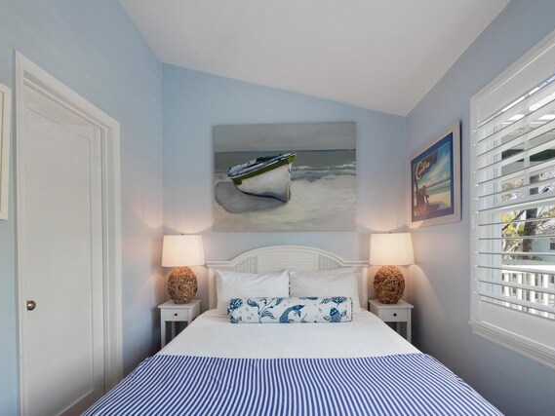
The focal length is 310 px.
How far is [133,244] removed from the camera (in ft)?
7.88

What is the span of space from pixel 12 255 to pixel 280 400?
4.07 ft

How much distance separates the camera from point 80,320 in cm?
199

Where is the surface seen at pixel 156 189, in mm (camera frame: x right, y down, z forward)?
(-1118, -171, 2873)

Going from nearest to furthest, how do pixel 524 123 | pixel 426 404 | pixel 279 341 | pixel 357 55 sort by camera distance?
1. pixel 426 404
2. pixel 524 123
3. pixel 279 341
4. pixel 357 55

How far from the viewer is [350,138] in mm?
2969

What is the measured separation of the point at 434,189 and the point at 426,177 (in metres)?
0.17

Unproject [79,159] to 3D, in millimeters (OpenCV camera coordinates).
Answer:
(-1295, -319, 2026)

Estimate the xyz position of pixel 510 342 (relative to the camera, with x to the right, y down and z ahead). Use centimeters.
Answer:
(116, 67, 157)

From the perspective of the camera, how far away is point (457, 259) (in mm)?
2066

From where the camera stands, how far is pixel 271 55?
2.50 metres

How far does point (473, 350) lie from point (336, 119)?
2.13 m

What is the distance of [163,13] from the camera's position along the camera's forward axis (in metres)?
2.24

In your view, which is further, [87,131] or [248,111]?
[248,111]

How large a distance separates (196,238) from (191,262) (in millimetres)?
219

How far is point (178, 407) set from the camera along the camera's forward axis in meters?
1.15

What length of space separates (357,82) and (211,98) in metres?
1.38

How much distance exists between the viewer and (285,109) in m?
3.02

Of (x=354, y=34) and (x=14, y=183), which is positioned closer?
(x=14, y=183)

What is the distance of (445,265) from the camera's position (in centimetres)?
224

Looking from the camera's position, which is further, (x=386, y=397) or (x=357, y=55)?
(x=357, y=55)

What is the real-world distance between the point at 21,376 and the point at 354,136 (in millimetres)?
2820

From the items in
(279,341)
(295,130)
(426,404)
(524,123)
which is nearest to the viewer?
(426,404)
